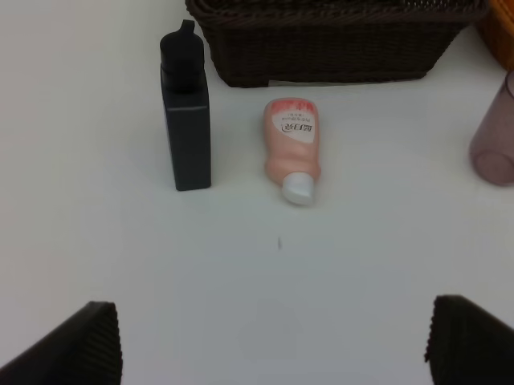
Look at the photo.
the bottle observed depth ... 38 centimetres
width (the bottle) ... 3 centimetres
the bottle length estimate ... 14 centimetres
